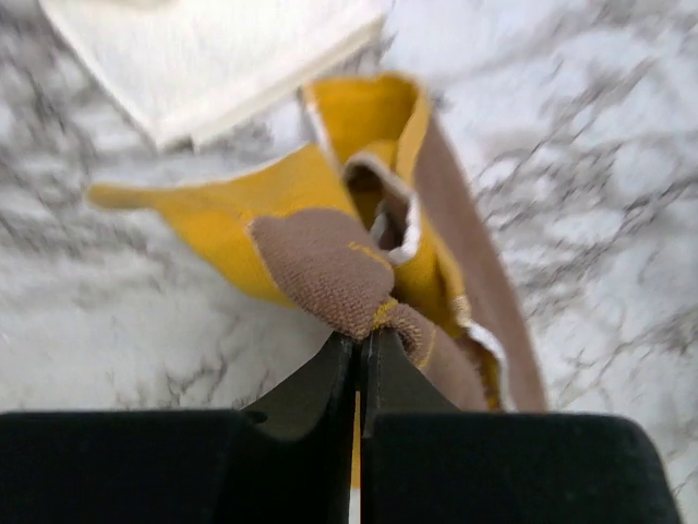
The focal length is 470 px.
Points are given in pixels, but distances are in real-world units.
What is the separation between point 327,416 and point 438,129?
10.16 inches

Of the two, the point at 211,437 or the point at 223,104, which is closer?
the point at 211,437

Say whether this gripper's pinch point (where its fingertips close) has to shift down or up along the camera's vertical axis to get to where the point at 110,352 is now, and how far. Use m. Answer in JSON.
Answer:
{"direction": "down", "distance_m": 0.026}

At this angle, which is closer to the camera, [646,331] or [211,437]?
[211,437]

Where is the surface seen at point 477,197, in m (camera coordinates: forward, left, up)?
(0.315, -0.087, 0.044)

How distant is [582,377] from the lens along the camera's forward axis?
329 mm

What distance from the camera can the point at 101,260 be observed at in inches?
9.97

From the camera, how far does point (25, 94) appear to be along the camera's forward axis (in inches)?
9.83

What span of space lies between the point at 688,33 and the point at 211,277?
43.7cm

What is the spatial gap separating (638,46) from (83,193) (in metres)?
0.41

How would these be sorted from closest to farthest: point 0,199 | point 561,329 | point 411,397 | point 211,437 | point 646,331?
point 211,437 → point 411,397 → point 0,199 → point 561,329 → point 646,331

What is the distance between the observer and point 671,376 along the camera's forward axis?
0.35 meters

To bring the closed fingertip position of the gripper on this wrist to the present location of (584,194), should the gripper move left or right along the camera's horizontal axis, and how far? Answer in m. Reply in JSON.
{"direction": "right", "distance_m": 0.171}

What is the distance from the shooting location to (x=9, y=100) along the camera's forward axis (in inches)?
9.75

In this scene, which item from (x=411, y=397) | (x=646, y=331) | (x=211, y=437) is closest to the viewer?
(x=211, y=437)

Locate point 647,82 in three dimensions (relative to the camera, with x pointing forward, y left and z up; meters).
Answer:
(0.365, -0.243, 0.146)

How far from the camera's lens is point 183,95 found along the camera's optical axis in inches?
10.48

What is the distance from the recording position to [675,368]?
0.35 metres

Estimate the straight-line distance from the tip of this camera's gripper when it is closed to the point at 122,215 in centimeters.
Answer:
17.0

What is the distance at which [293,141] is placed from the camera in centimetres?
28.4

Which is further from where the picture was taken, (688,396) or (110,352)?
(688,396)

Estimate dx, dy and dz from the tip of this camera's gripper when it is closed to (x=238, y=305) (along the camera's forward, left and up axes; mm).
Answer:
(120, 66, -4)

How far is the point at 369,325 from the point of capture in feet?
0.41

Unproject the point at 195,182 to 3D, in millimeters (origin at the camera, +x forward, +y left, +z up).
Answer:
(268, 84, 44)

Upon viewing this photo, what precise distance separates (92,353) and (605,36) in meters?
0.41

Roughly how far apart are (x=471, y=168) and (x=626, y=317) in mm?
169

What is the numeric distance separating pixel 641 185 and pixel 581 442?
0.40m
